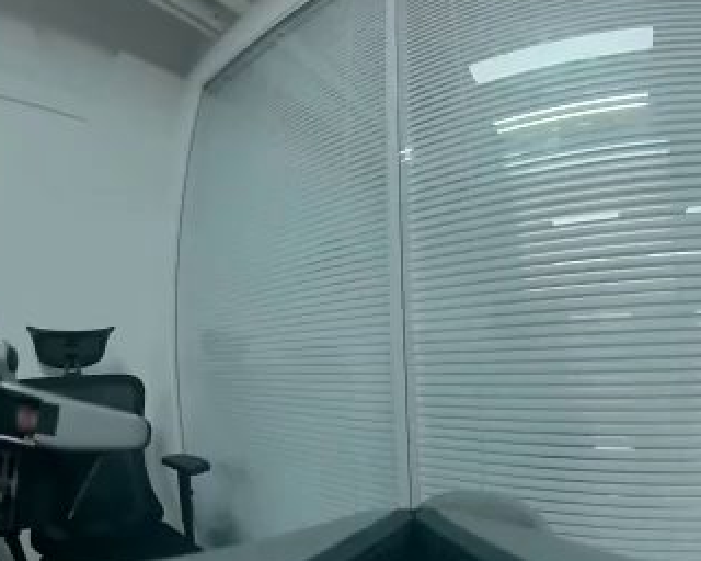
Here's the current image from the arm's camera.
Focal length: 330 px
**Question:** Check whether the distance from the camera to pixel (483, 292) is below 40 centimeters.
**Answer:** No.

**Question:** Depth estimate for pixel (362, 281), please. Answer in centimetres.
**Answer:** 82.9

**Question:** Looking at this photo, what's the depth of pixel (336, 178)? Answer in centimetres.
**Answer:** 95.6

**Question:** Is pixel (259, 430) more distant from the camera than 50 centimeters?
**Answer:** Yes.

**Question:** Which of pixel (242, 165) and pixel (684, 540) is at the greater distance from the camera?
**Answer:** pixel (242, 165)

